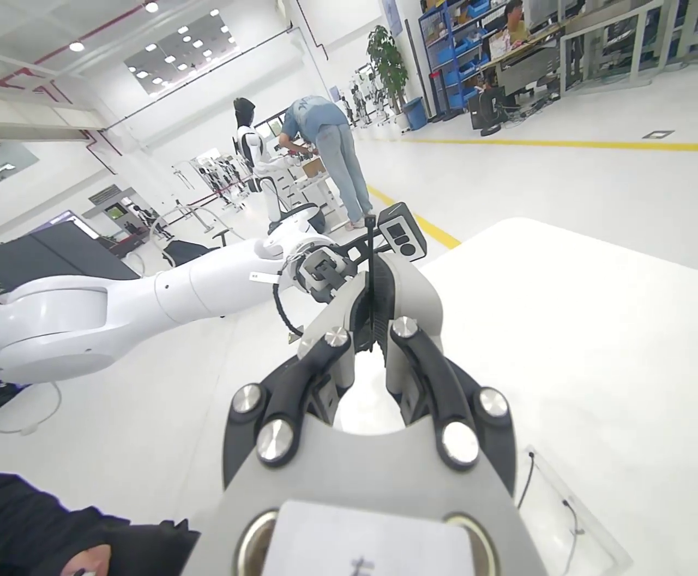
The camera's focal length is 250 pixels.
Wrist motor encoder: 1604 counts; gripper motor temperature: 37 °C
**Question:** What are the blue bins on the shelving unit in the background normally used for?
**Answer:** They are normally used for storing and sorting small parts or supplies.

**Question:** How far off is the white printed label seen at [370, 540] from whoever took this picture?
**Answer:** 0.04m

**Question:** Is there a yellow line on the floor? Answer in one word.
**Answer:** Yes

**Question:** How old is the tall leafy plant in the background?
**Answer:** The photo can't show how old the plant is, so I can't tell.

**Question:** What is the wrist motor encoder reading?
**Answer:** The wrist motor encoder reads 1604 counts.

